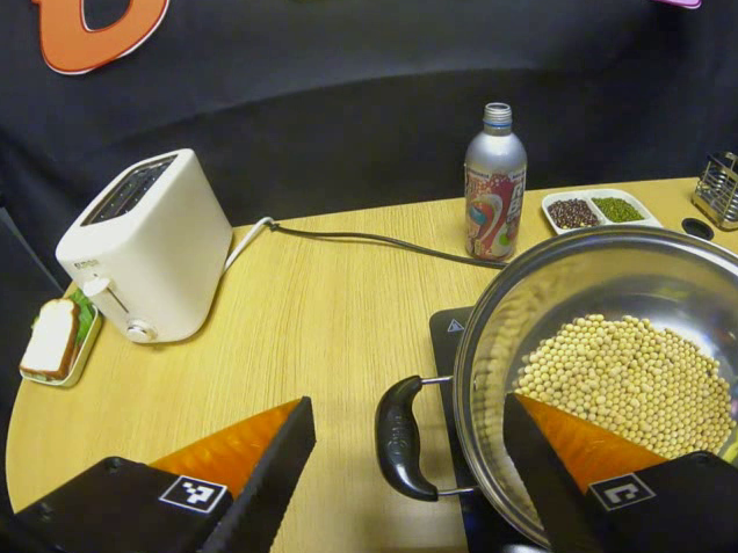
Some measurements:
Would lifting the pot at 610,271 straight up in the picture leave it on the right side of the image?
(A) no
(B) yes
Answer:
(B) yes
From the camera's view, which side of the metal bottle at 497,153 should you push, right or left, to slide it away from the white toaster?
(A) left
(B) right
Answer:
(A) left
To get the pot at 610,271 out of the picture by the shortest sideways route, do I slide it left or right?
(A) right
(B) left
Answer:
(A) right
Reading the picture downward from its upper edge, which comes last, the metal bottle at 497,153 or the white toaster?
(A) the white toaster
(B) the metal bottle
Answer:
(A) the white toaster
If someone pokes the right side of the metal bottle at 497,153 from the camera's perspective, does it slide farther or closer with respect to the white toaster?
(A) farther
(B) closer
Answer:
(B) closer
